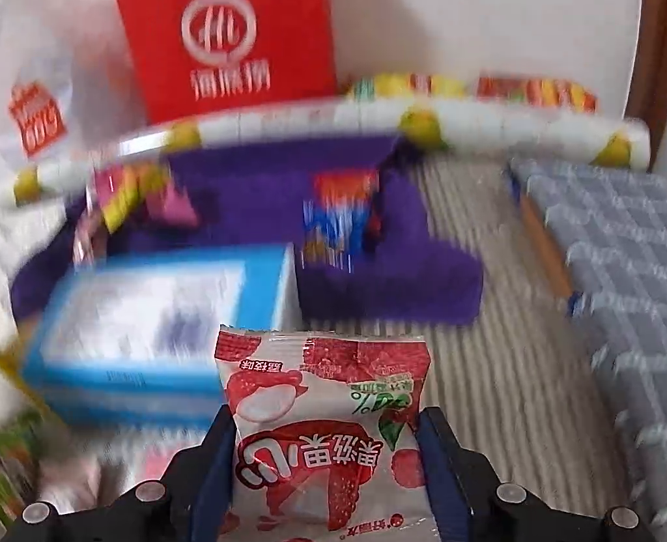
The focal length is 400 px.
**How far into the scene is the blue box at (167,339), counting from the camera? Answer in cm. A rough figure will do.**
18 cm from the camera.

